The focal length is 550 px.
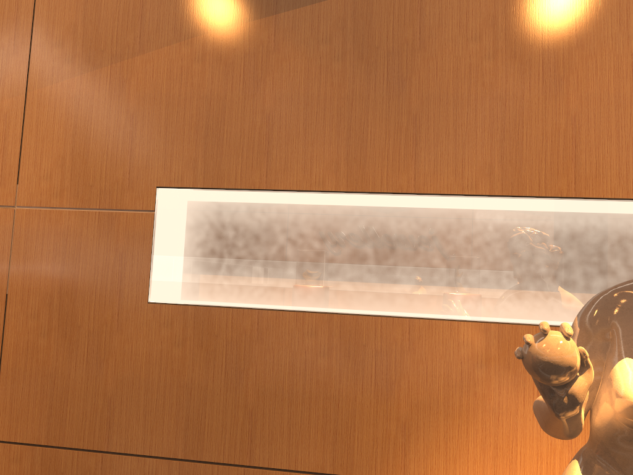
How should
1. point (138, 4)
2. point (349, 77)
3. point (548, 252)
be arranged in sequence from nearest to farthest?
1. point (548, 252)
2. point (349, 77)
3. point (138, 4)

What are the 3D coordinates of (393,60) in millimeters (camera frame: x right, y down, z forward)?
(260, -596, 1850)

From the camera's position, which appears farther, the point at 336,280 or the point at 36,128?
the point at 36,128

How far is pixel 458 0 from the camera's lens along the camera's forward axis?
6.03 ft

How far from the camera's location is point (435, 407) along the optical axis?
68.2 inches

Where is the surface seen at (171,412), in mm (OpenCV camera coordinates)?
(-490, 590, 1852)

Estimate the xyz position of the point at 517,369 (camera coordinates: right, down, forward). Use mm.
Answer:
(625, 411, 1707)

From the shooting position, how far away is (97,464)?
73.7 inches

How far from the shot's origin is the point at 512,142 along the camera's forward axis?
5.81ft

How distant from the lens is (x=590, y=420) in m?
1.18

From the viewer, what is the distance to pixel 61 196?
1979 mm

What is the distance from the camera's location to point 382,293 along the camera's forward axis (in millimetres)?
1791

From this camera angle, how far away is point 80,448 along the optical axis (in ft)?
6.18

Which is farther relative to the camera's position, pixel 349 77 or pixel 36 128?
pixel 36 128

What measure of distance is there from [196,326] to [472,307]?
0.92m

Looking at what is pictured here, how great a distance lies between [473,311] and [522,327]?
16 centimetres

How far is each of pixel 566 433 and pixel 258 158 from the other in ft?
4.11

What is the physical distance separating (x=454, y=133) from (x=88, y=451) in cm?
164

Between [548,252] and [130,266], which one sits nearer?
[548,252]

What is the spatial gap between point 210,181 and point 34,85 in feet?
2.57

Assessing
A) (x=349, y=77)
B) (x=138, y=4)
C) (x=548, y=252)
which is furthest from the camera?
(x=138, y=4)

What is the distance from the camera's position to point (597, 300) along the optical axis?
121 cm

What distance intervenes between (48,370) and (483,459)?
1492 millimetres
